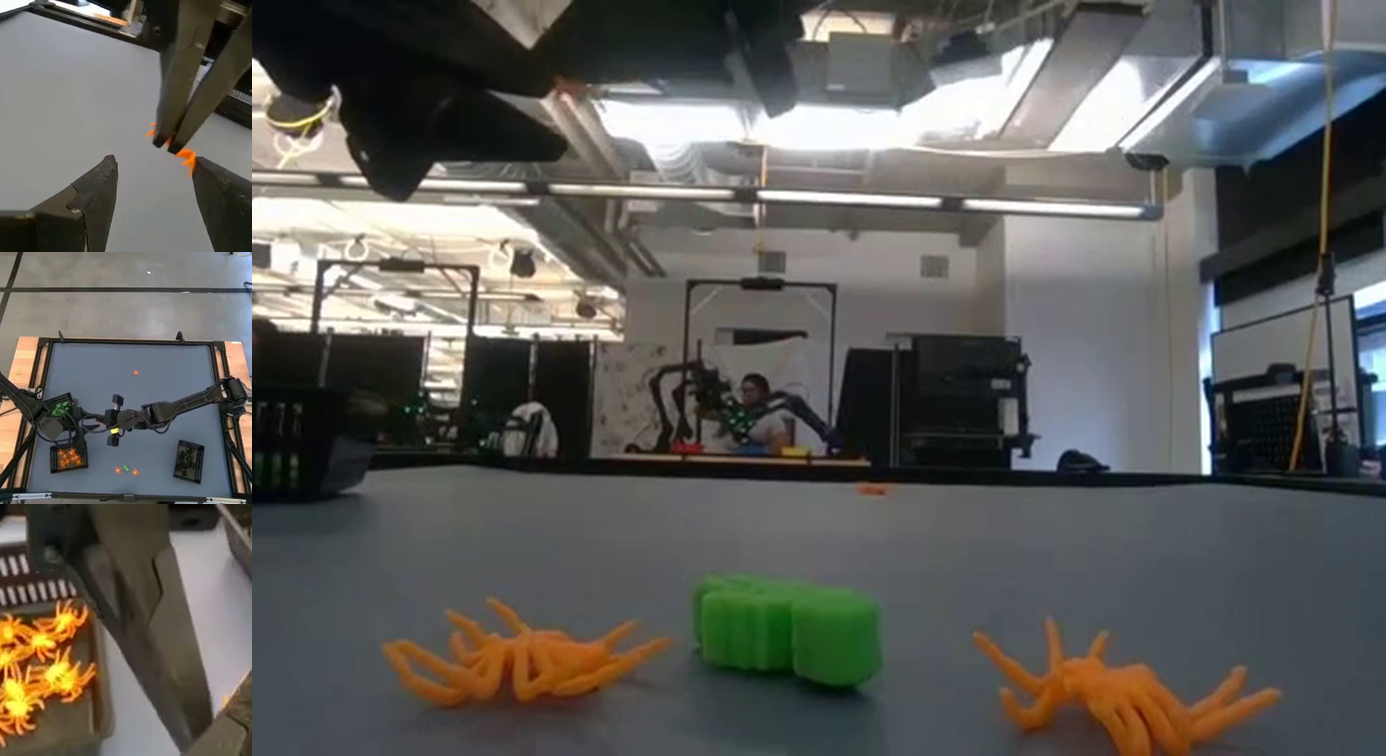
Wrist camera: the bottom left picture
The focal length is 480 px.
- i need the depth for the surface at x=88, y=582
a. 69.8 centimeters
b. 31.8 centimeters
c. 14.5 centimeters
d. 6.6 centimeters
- c
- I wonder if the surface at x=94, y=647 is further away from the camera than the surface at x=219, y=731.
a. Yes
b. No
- a
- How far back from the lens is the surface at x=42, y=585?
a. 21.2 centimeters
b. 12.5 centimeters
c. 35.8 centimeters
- c
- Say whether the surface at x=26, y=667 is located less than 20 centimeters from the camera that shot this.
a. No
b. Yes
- a
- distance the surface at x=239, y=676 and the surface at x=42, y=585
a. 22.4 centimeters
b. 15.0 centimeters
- b
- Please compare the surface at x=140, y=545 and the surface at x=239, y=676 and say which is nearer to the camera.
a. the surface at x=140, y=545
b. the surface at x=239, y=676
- a
